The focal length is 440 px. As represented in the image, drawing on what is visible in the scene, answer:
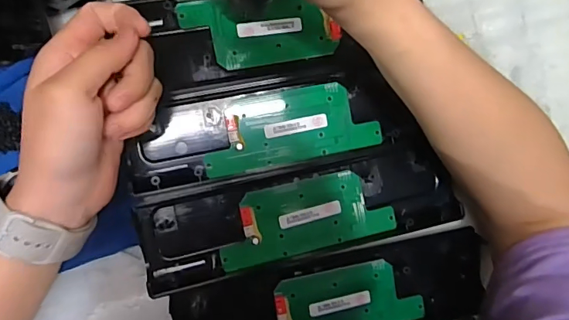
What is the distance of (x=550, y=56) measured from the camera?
384 mm

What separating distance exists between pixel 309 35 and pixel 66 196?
20.6 cm

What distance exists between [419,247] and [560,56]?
0.208m

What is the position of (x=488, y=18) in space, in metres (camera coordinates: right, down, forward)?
(0.171, -0.119, 0.373)

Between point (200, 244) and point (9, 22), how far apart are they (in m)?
0.198

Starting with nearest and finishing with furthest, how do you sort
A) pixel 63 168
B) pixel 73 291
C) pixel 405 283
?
1. pixel 63 168
2. pixel 73 291
3. pixel 405 283

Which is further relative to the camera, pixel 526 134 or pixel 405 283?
pixel 405 283

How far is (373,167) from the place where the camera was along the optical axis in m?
0.355

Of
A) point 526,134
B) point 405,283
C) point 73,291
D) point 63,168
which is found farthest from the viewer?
point 405,283

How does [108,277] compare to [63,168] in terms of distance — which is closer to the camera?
[63,168]

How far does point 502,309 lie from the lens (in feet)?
0.966

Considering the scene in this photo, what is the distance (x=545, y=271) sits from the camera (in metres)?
0.276

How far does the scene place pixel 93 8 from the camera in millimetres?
263

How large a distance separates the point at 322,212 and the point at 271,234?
0.043 metres

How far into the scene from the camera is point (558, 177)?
295 millimetres

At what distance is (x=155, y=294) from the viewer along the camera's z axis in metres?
0.315

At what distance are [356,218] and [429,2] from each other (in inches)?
7.36

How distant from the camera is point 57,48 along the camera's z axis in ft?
0.802

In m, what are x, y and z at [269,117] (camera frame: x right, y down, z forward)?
(-0.011, -0.032, 0.338)

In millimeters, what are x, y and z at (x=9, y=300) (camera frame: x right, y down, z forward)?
(-156, 80, 252)

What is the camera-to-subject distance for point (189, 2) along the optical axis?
327mm

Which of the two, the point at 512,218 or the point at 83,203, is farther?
the point at 512,218

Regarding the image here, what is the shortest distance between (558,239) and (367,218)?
128 mm
